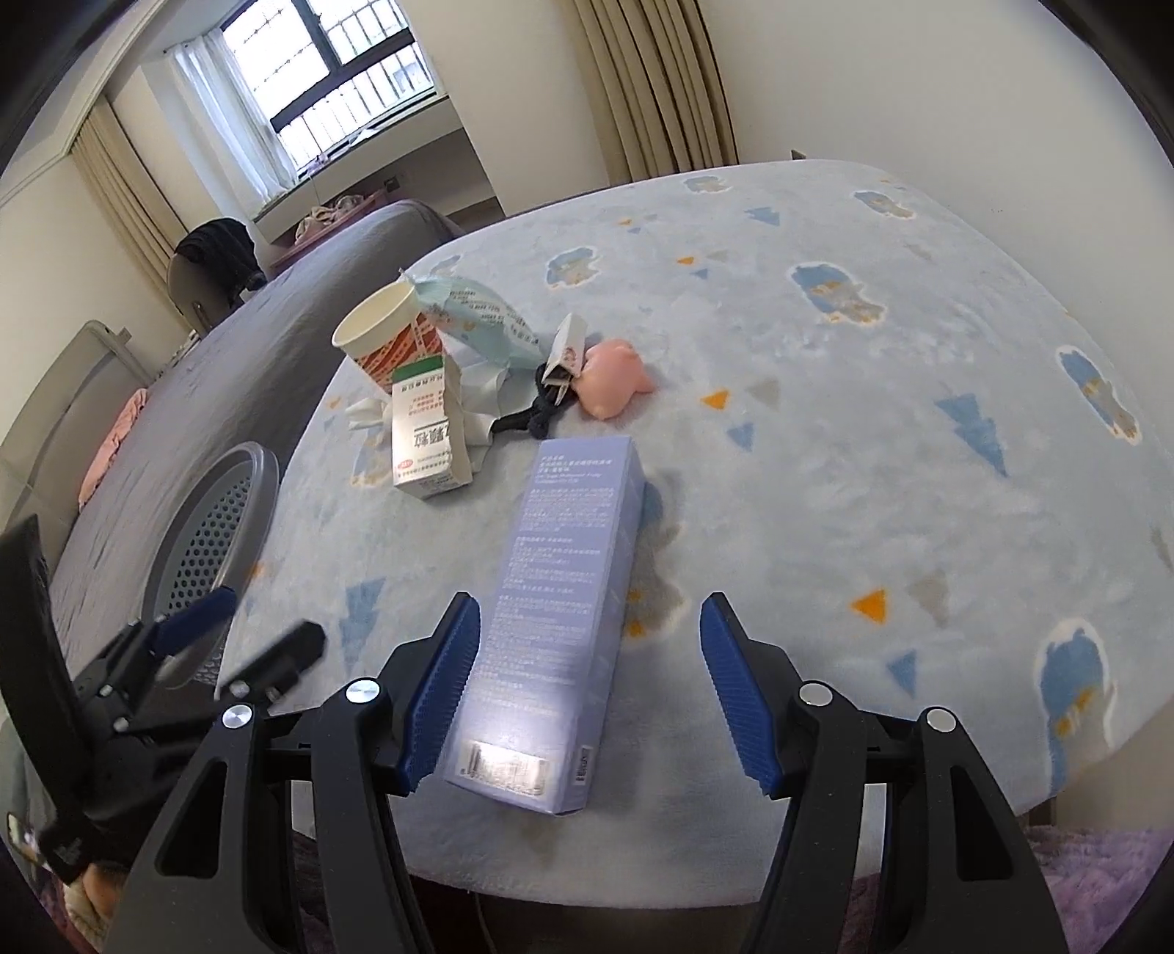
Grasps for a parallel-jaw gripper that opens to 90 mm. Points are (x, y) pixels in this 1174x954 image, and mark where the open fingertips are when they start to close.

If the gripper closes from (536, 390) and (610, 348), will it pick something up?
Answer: No

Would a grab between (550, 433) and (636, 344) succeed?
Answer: Yes

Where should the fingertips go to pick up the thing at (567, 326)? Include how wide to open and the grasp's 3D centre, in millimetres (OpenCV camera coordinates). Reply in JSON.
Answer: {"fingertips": [[542, 417], [645, 352]], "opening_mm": 72, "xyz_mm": [3, -68, 252]}

